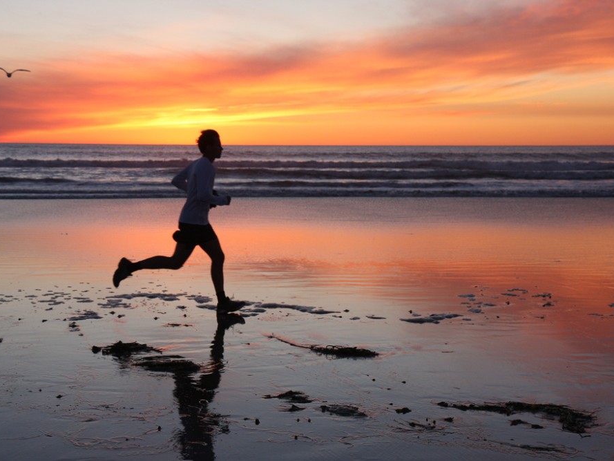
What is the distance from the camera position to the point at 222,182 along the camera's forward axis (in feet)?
103

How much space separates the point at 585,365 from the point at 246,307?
3.20m

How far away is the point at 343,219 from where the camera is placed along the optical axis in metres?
16.0

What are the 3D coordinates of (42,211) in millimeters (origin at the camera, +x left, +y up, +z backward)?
(6640, 468, -17579)

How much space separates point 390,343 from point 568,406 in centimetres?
167

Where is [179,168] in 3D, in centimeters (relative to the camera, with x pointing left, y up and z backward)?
(724, 354, -3989)

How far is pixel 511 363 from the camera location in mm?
4965

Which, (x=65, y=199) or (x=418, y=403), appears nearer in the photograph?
(x=418, y=403)

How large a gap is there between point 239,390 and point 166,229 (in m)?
9.65

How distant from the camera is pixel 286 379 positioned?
461 cm

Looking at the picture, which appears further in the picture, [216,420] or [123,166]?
[123,166]

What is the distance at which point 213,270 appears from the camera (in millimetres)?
6811

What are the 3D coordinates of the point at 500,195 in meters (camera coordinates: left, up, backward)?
(-6.79, 1.21, -24.53)

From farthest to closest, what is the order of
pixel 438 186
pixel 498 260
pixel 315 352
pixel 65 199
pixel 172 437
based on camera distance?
pixel 438 186 > pixel 65 199 > pixel 498 260 > pixel 315 352 > pixel 172 437

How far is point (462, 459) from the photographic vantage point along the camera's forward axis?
339cm

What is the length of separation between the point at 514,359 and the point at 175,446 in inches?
105

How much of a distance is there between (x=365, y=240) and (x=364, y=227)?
217cm

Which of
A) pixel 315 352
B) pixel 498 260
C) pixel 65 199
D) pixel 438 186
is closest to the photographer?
pixel 315 352

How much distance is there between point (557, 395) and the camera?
14.0ft

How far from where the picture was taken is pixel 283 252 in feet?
34.7

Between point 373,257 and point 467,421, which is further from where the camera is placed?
point 373,257

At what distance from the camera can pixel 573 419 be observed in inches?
152

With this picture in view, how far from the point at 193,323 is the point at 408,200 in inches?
667
